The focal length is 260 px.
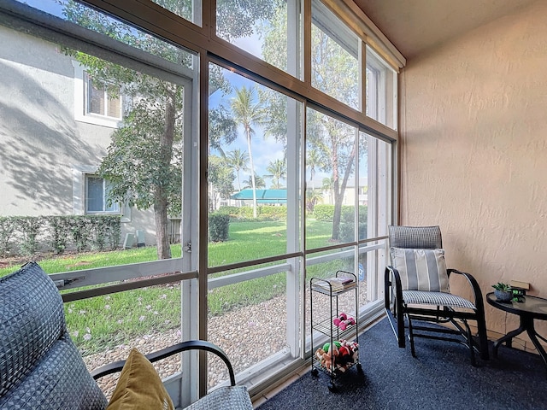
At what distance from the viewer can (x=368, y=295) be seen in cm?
316

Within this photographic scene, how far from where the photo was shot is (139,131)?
1.37 m

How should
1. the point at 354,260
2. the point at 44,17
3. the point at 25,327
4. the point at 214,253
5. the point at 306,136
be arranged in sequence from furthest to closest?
1. the point at 354,260
2. the point at 306,136
3. the point at 214,253
4. the point at 44,17
5. the point at 25,327

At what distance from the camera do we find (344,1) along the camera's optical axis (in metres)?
2.38

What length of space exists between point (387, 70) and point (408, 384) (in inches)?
133

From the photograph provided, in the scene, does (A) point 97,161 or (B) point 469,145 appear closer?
(A) point 97,161

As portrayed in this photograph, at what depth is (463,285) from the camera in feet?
9.41

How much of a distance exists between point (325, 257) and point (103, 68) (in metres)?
2.09

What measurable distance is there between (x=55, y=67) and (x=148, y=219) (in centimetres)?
76

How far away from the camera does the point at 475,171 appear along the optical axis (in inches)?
110

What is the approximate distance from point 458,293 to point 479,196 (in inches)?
42.7

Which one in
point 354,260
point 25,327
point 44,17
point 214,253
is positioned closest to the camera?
point 25,327

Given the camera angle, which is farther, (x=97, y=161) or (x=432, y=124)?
(x=432, y=124)

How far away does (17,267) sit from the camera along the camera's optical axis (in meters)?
1.02

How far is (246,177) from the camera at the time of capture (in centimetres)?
185

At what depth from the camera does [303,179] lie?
2.13 m

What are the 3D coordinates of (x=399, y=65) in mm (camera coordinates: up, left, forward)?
(1731, -1562, 3260)

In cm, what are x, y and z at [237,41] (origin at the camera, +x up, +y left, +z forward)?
(108, 24, 173)

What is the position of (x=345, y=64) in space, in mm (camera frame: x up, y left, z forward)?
(1442, -741, 2699)

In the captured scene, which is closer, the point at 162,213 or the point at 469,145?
the point at 162,213

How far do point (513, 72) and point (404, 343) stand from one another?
9.28ft

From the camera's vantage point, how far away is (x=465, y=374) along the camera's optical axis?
6.59ft

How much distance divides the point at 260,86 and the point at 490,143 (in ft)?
8.16
